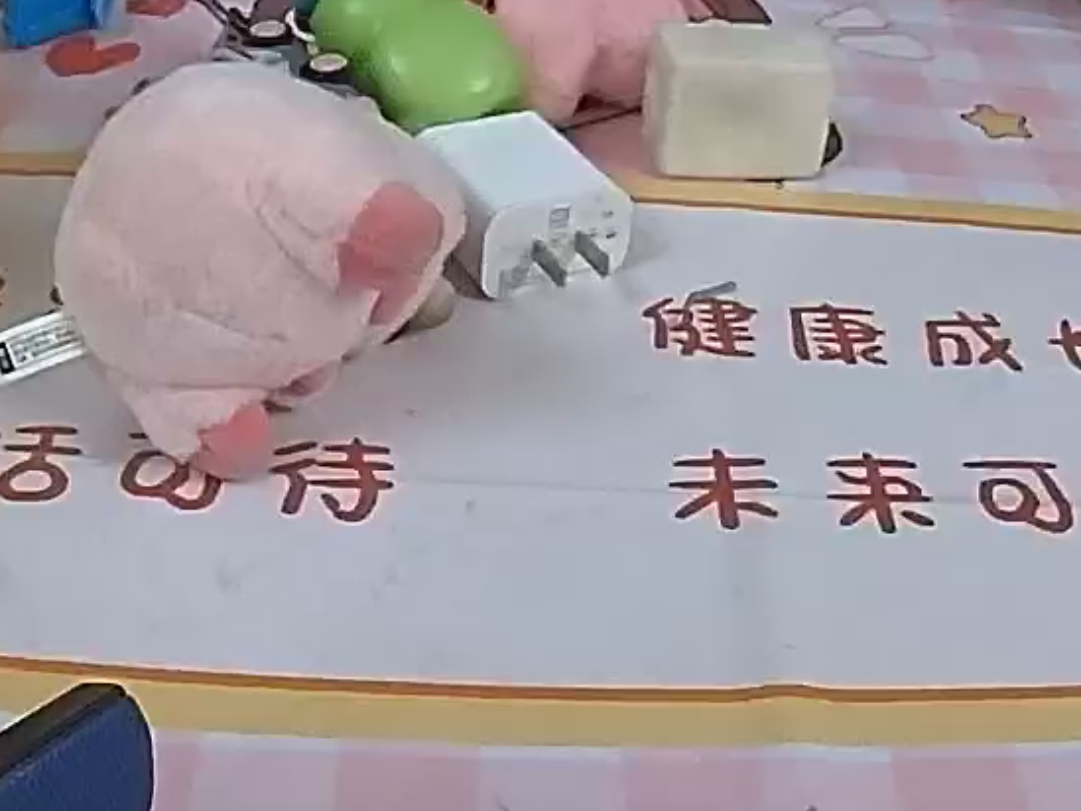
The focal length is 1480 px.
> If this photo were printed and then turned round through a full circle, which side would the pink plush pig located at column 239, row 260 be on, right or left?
left
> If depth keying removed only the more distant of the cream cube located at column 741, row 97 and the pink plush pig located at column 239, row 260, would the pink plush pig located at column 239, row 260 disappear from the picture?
no
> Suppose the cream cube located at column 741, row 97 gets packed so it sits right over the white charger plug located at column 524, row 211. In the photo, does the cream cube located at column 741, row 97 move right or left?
left
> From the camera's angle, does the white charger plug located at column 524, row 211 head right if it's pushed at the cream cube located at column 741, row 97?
yes
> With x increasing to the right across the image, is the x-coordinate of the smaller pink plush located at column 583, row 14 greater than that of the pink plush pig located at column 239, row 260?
yes
